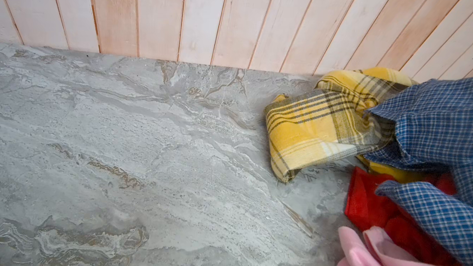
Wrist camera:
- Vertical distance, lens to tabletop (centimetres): 25.2
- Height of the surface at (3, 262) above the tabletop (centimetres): 0.0
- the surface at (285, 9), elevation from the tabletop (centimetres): 8.9
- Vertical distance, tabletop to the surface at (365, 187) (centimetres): 1.8
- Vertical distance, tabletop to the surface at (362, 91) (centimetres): 7.9
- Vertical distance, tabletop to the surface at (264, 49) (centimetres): 2.3
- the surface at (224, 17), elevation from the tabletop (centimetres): 6.4
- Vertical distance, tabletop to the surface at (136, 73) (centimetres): 0.0
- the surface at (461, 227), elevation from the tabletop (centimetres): 10.3
